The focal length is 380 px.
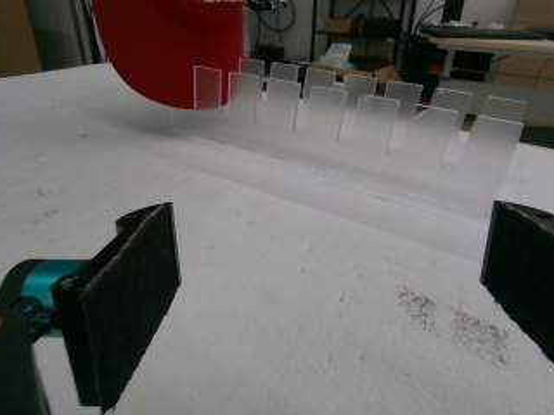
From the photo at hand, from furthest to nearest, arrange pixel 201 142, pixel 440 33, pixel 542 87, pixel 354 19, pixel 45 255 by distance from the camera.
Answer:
1. pixel 354 19
2. pixel 542 87
3. pixel 440 33
4. pixel 201 142
5. pixel 45 255

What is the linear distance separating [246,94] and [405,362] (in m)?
0.238

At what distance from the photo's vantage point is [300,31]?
3.307 metres

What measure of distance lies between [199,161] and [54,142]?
142 mm

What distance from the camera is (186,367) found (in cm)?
15.0

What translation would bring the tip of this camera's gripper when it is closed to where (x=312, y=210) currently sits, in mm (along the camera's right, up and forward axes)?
(11, 5, 143)

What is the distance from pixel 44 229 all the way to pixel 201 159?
131 millimetres

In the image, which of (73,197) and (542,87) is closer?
(73,197)

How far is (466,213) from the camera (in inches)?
9.99

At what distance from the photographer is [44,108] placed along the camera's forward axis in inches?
17.14

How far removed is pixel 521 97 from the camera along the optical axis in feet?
5.371

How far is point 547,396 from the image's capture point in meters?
0.140

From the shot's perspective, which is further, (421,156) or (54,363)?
(421,156)

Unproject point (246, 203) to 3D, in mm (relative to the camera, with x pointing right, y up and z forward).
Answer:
(-21, 3, 261)

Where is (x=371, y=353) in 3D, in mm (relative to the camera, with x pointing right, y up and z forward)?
(40, -61, 157)

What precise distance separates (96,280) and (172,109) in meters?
0.336

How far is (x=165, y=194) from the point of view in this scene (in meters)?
0.269

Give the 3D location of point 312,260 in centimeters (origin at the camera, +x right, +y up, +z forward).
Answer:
(2.0, -2.9, 20.9)

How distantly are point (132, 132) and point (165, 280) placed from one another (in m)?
0.319

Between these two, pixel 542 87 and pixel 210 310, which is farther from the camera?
pixel 542 87

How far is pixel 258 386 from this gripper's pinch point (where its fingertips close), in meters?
0.072

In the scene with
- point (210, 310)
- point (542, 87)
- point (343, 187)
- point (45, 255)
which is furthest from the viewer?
point (542, 87)

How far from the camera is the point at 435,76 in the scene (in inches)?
100.27

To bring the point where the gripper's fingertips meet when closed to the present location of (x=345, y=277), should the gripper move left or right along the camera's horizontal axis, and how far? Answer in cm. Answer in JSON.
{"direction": "right", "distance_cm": 2.3}

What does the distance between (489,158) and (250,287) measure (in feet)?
0.552

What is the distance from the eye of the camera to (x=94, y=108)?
1.446ft

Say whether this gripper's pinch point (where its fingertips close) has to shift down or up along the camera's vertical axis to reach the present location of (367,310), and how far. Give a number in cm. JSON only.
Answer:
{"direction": "down", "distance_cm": 4.3}
